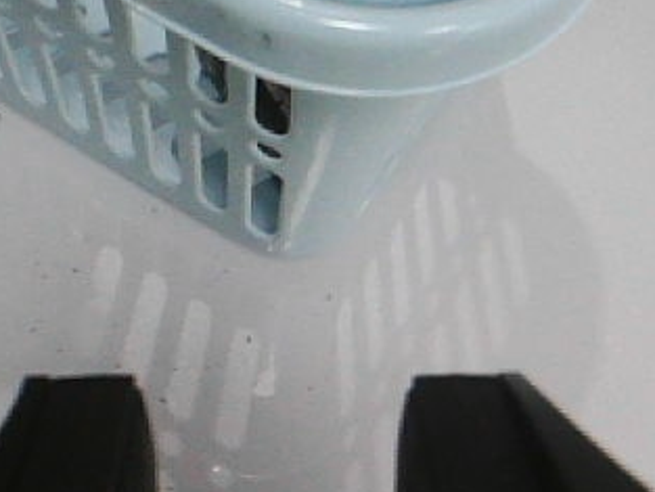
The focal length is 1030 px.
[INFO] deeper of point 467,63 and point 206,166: Point 206,166.
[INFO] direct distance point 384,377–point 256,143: 112 millimetres.
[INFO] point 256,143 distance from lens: 294 millimetres.
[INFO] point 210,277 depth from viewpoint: 372 millimetres.
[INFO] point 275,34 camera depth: 199 millimetres.
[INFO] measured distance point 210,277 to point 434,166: 99 millimetres.
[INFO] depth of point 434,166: 404 millimetres.
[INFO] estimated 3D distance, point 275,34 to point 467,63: 40 millimetres.
